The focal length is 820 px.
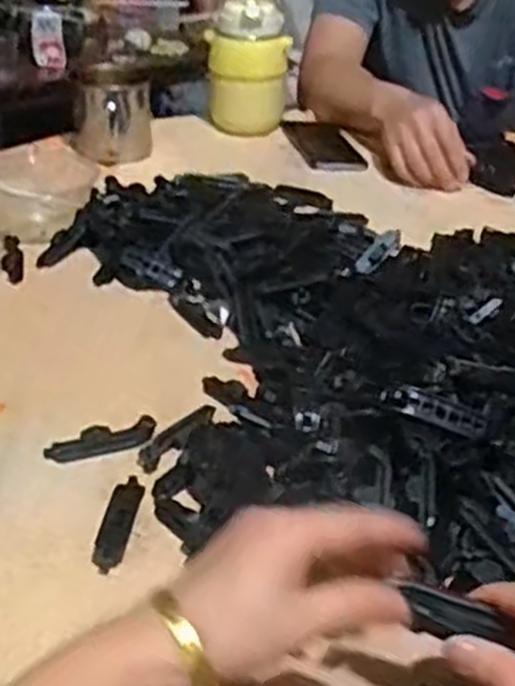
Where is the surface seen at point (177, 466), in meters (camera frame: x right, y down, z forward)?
(-0.053, 0.082, 0.541)

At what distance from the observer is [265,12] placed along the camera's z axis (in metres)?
1.00

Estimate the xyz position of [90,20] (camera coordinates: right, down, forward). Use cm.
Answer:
(-31.4, -60.4, 164.1)

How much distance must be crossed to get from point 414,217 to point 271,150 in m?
0.24

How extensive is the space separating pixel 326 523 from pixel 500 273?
0.39m

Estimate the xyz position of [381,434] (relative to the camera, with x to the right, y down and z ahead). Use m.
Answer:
(0.079, 0.058, 0.516)

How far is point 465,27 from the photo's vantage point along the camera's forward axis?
1.20 m

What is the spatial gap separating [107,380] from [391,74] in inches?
31.83

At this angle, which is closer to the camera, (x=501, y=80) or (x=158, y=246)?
(x=158, y=246)

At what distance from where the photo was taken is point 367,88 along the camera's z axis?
1.03 metres

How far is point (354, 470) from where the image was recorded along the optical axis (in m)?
0.50

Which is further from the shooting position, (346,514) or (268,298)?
(268,298)

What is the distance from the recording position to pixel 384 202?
2.974 feet

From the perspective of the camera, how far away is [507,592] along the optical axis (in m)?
0.36

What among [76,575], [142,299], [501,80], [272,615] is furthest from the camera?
[501,80]

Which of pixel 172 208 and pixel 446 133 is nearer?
pixel 172 208

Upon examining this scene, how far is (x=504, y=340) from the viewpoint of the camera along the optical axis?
1.881ft

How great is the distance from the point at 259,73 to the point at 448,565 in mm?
745

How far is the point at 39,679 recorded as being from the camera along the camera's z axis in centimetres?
31.6

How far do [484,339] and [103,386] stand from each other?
0.28 m

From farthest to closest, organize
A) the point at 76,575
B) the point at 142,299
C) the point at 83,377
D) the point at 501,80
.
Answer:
the point at 501,80, the point at 142,299, the point at 83,377, the point at 76,575

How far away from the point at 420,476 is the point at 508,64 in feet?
2.93

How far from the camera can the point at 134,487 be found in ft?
1.70
